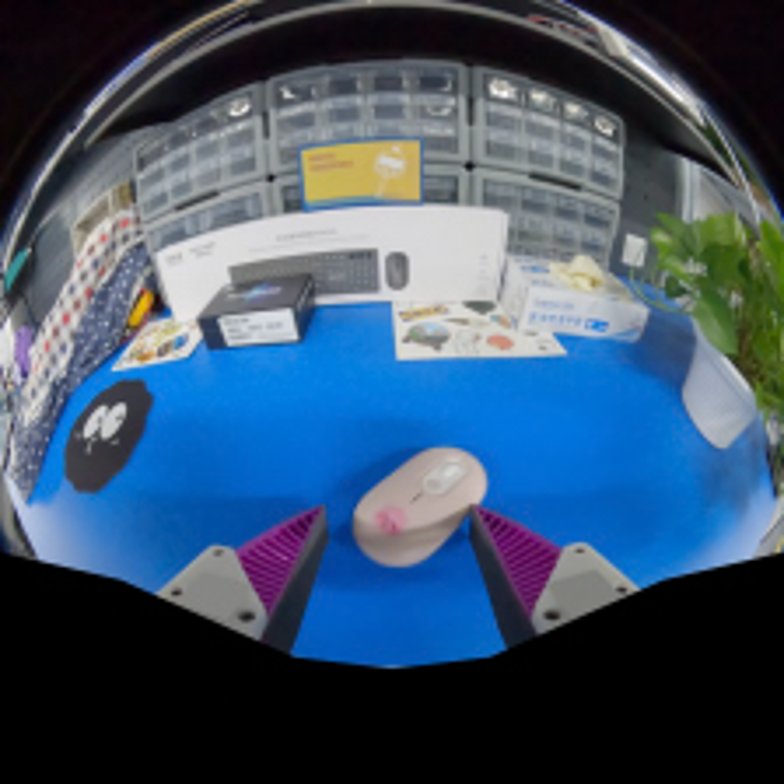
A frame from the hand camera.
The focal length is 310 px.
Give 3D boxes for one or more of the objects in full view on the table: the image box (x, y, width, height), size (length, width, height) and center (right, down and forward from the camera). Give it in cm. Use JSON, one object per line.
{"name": "pink computer mouse", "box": [354, 448, 132, 119], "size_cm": [9.8, 5.4, 3.4], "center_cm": [2.0, 7.6, 19.3]}

